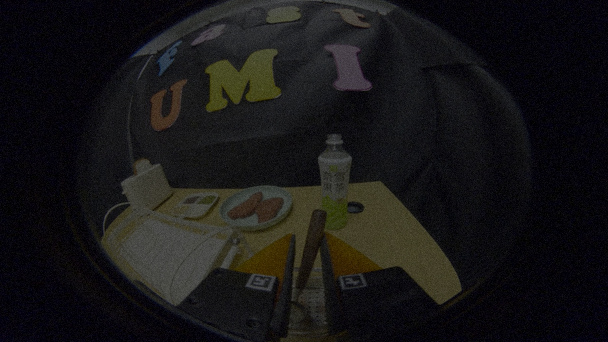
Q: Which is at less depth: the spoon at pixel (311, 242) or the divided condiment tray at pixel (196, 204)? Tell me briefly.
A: Going with the spoon.
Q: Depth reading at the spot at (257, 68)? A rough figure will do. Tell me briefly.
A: Looks like 18 inches.
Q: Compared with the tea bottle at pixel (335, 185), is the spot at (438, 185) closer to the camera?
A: no
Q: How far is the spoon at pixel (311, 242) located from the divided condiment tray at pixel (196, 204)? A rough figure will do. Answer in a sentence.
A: It comes to 19 inches.
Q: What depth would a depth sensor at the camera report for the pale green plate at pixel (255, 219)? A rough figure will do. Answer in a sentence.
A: It's roughly 14 inches from the lens.
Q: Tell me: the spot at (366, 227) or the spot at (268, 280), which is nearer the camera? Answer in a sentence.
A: The spot at (268, 280) is in front.
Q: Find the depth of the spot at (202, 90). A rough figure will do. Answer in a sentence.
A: It's 18 inches away.
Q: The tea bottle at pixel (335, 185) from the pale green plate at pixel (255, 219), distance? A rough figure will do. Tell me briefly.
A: Looks like 9 inches.
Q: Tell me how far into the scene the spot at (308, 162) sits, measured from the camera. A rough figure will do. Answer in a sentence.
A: I'd estimate 24 inches.
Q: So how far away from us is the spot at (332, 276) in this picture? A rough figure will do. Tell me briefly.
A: Close to 3 inches.
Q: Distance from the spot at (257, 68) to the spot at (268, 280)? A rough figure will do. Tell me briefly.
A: Somewhere around 28 inches.
